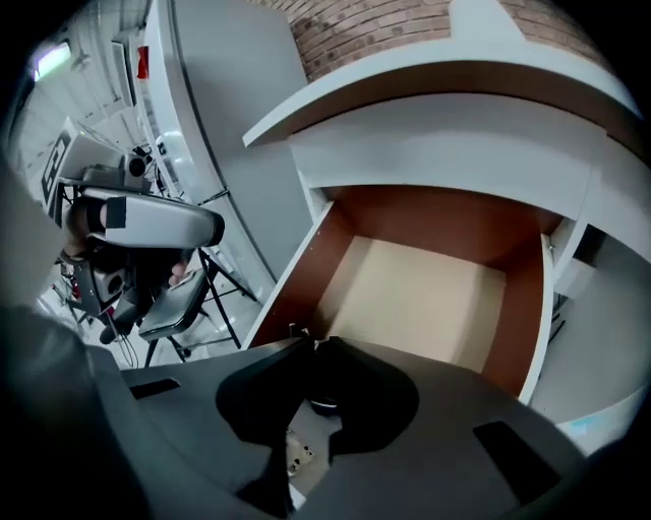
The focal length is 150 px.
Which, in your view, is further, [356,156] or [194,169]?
[194,169]

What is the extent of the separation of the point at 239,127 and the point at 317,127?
0.255m

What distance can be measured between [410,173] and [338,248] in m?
0.176

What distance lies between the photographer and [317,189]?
218 millimetres

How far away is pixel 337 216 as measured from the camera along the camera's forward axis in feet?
0.823

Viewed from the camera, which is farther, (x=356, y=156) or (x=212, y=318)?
(x=212, y=318)

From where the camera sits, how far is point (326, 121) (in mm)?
121

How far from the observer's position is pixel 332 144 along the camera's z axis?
13.9cm

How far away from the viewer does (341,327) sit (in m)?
0.237

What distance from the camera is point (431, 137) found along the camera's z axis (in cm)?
8.3

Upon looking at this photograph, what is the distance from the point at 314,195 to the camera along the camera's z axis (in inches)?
8.68

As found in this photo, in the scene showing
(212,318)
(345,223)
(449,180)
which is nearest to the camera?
(449,180)

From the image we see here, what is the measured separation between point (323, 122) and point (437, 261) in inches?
9.44

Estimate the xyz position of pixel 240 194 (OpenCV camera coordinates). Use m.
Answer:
(-0.232, -0.186, 0.378)

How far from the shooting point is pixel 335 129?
12.4cm

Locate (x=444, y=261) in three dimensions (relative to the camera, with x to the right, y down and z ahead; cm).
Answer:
(18.4, 0.1, 20.0)

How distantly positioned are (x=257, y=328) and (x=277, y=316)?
0.104ft

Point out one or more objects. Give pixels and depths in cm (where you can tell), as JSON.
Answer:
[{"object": "white desk", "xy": [448, 122]}, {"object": "folding chair", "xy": [173, 305]}, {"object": "open drawer", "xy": [303, 274], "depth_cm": 22.9}]
